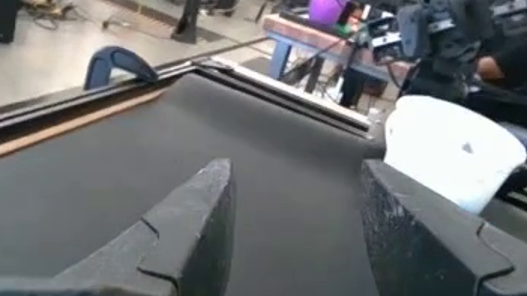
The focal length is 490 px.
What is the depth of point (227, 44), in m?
4.799
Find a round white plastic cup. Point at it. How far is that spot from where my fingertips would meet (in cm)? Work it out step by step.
Where the fingertips would meet: pixel (303, 185), depth ≈ 11.0 cm
Round white plastic cup: pixel (457, 154), depth ≈ 49.0 cm
Ahead = object depth − fingertip depth = 49.0 − 11.0 = 38.0 cm
Right of the fingertips ≈ 19.1 cm
Down from the fingertips ≈ 3.5 cm
Total distance = √(ahead² + right² + down²) = √(38.0² + 19.1² + 3.5²) = 42.7 cm
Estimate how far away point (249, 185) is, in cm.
53.2
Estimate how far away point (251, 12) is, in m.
5.692
